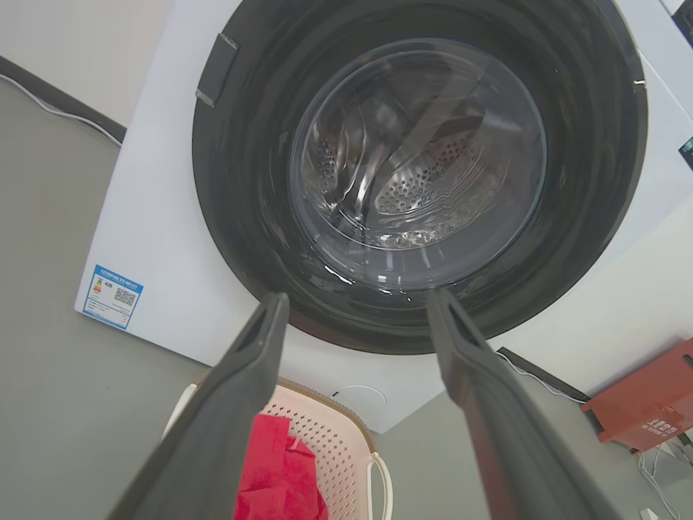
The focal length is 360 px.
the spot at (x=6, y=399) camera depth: 443mm.
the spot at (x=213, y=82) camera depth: 324mm.
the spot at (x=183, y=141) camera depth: 382mm.
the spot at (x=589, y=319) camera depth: 1189mm.
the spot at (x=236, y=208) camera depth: 401mm.
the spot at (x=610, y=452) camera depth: 1302mm.
